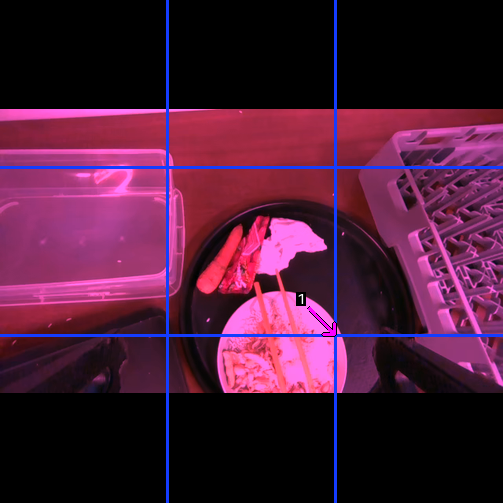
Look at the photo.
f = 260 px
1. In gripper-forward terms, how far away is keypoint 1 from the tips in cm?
around 22.1 cm
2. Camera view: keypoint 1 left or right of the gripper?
right
